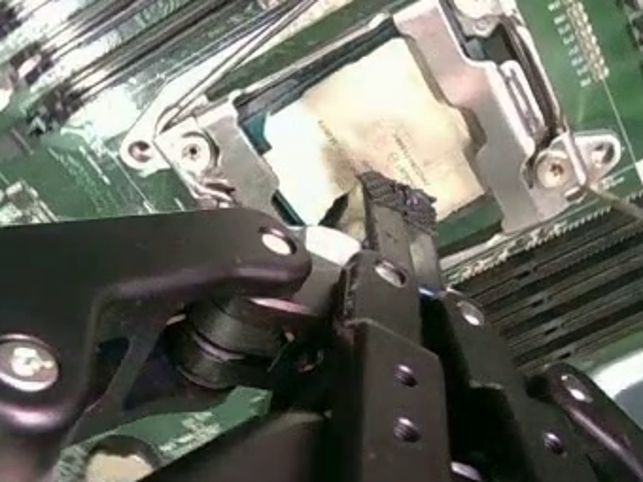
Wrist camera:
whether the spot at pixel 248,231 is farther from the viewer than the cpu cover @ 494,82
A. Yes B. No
B
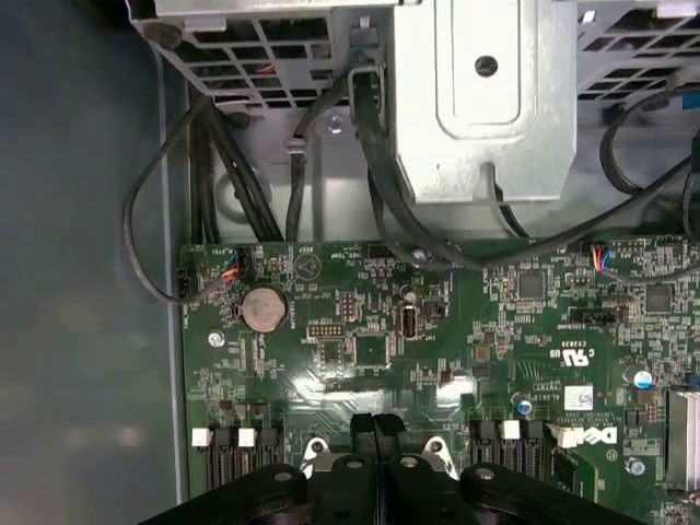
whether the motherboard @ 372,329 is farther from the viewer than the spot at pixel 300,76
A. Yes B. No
A
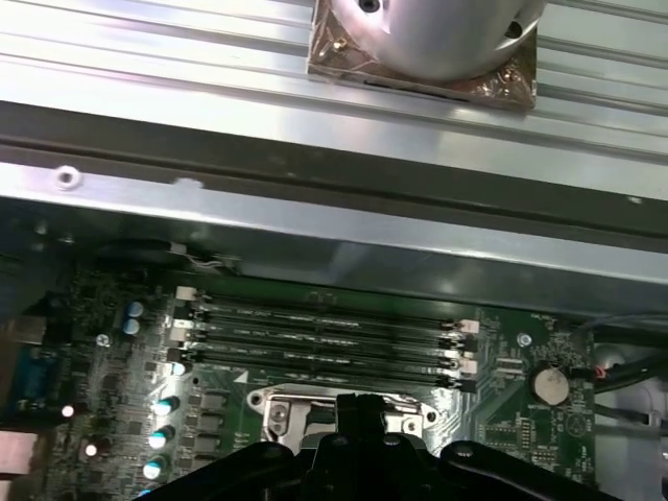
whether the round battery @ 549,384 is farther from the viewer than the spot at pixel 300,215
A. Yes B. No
A
